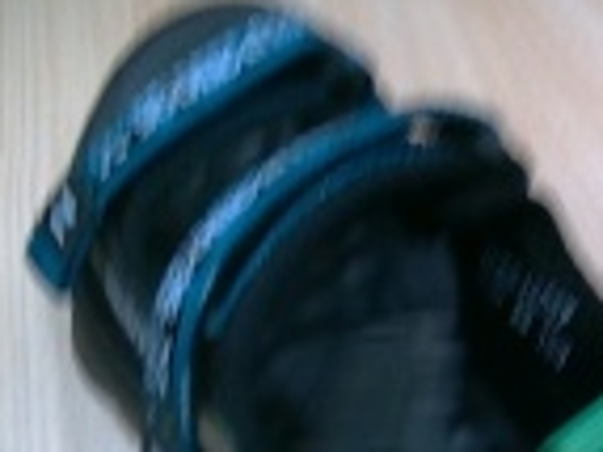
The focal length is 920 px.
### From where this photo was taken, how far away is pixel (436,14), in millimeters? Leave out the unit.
279

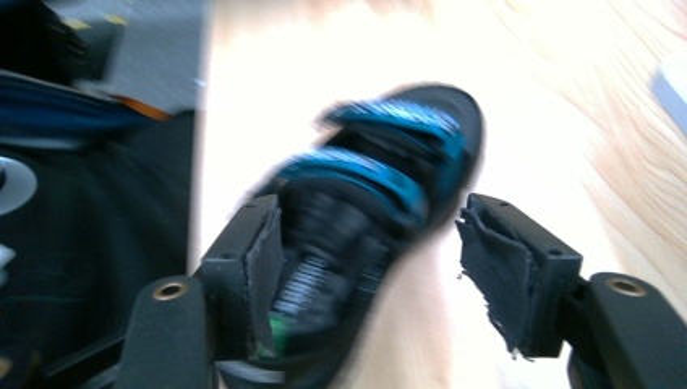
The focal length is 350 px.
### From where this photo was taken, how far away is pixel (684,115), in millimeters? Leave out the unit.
219

